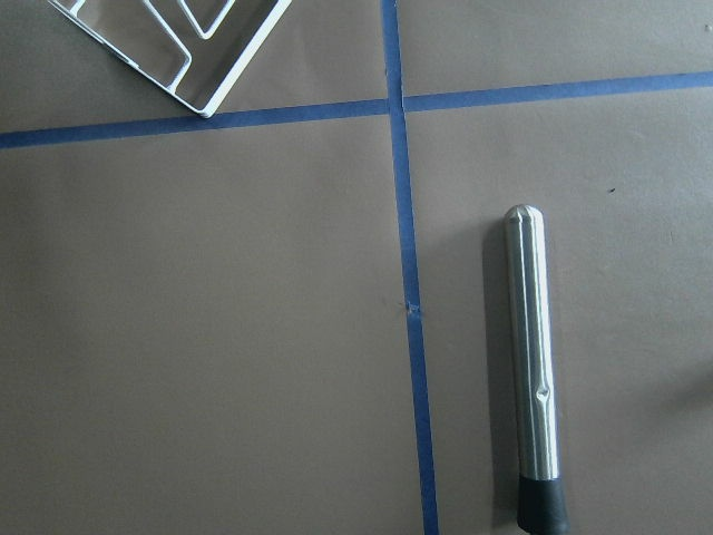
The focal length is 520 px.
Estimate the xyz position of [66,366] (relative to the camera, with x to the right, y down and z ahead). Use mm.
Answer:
(-194, 64, 345)

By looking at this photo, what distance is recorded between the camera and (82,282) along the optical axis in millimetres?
342

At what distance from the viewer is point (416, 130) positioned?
1.109 feet

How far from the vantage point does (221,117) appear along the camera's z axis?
13.26 inches

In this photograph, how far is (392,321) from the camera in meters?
0.344

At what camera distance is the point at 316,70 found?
13.23 inches

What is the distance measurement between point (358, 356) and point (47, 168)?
23.8 centimetres

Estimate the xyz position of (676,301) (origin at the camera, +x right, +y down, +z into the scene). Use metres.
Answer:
(0.213, 0.021, 0.344)

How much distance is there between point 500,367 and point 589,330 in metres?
0.064

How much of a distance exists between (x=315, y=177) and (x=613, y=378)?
239mm

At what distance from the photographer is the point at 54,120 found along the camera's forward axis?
0.336 m

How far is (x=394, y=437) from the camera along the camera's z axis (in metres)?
0.348

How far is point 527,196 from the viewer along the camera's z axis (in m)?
0.341

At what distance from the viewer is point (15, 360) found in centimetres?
34.4

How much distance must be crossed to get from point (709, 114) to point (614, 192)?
0.263ft

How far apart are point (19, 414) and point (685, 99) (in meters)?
0.488

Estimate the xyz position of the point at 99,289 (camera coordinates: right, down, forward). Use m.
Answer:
(-0.170, 0.012, 0.342)

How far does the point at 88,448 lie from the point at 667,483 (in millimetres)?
392
